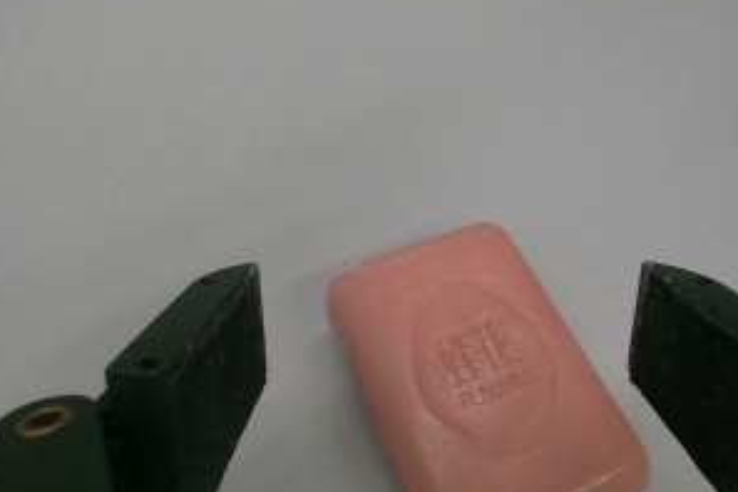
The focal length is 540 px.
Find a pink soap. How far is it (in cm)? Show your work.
Position in the image: (515, 446)
Edge pixels: (381, 435), (583, 351)
Span in pixels = √((583 - 381)² + (435 - 351)²) = 219 px
Real span ≈ 5.2 cm
Distance from the camera = focal length · real span / span in pixels = 540 · 5.2 / 219 = 12.8 cm
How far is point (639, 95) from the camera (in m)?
0.219
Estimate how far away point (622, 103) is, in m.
0.216
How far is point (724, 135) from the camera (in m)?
0.210
